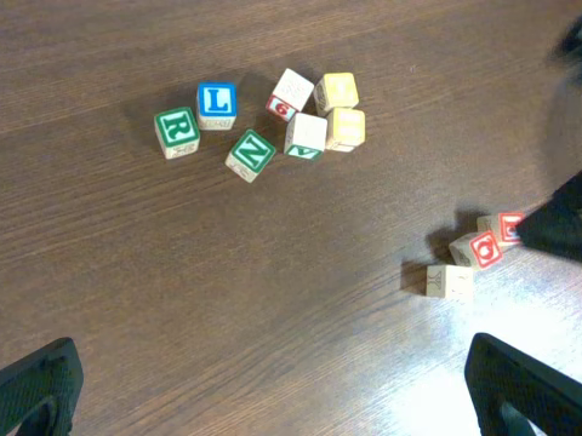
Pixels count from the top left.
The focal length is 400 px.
What is the distance between the camera and the spot at pixel (418, 109)?
(a) 1.171 m
(b) 0.709 m
(c) 0.429 m
(d) 1.934 m
(c)
What's the depth to the spot at pixel (529, 391)?
(a) 0.075 m
(b) 0.142 m
(a)
how much further is the spot at pixel (448, 351) than the spot at pixel (189, 136) from the cam
(a) 0.111 m
(b) 0.072 m
(b)
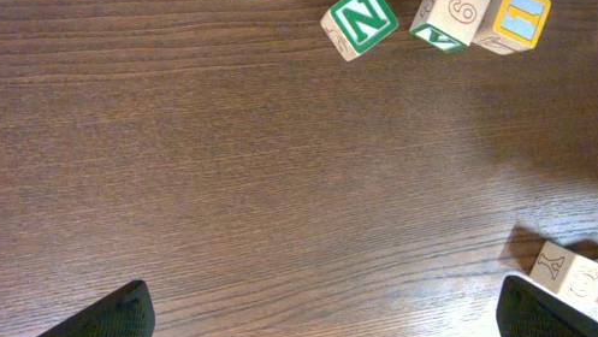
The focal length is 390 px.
What is the distance between the camera and the spot at pixel (443, 6)?
(a) 0.117 m
(b) 0.213 m
(b)
What's the depth to the spot at pixel (106, 302)?
(a) 0.176 m
(b) 0.083 m
(b)
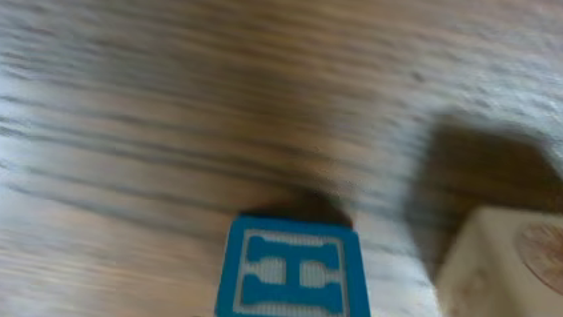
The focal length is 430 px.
What is the distance between the camera and the spot at pixel (244, 240)?
(a) 0.062 m
(b) 0.026 m
(c) 0.040 m
(d) 0.094 m
(d)
What's the depth to the spot at pixel (453, 97)?
(a) 0.168 m
(b) 0.082 m
(b)
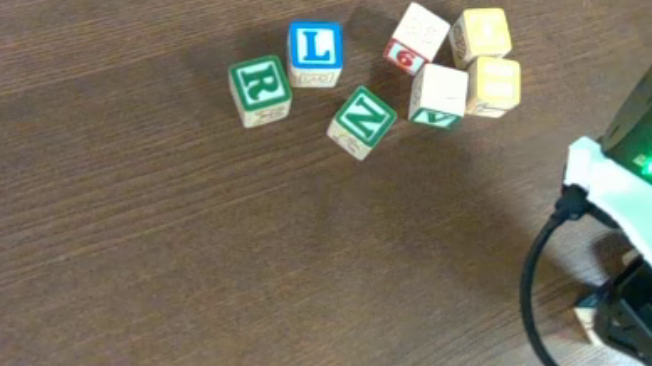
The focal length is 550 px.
What is the distance between the camera and the spot at pixel (200, 125)?
(a) 0.354 m
(b) 0.770 m
(c) 0.163 m
(a)
What's the depth to the spot at pixel (172, 4)?
(a) 0.529 m
(b) 0.369 m
(b)
